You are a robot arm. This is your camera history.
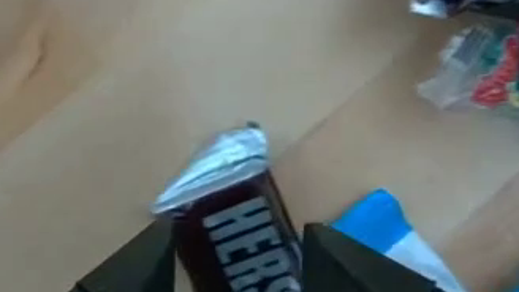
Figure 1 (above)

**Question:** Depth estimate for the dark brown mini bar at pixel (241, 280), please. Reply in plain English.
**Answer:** Roughly 11 centimeters from the viewpoint.

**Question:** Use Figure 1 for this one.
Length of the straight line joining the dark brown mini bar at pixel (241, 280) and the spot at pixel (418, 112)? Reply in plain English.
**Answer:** About 6 centimeters, straight-line.

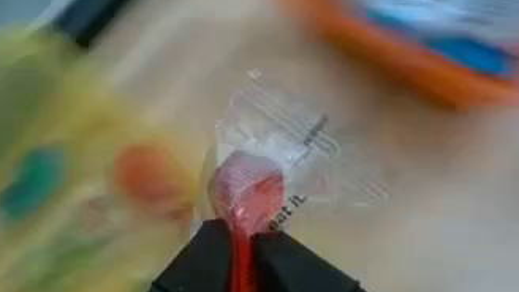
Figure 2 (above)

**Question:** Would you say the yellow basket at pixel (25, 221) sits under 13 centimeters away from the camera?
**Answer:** no

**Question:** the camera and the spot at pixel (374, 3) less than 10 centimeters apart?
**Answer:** no

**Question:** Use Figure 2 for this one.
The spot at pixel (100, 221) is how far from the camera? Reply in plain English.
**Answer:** The camera is 24 centimeters from the spot at pixel (100, 221).

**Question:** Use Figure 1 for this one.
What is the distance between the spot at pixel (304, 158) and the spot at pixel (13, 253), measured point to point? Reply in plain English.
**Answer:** Somewhere around 7 centimeters.

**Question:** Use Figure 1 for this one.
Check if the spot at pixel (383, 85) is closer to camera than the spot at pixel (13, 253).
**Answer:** no

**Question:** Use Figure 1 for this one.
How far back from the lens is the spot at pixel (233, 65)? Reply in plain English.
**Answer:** About 12 centimeters.

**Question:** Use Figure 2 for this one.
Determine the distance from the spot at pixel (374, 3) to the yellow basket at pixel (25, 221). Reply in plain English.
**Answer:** 19 centimeters

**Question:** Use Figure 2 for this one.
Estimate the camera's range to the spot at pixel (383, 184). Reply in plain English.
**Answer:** Estimated at 23 centimeters.

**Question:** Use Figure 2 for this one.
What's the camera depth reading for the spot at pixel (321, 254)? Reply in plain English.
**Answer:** The camera is 23 centimeters from the spot at pixel (321, 254).

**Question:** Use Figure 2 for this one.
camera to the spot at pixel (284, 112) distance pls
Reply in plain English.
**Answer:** 25 centimeters, roughly.

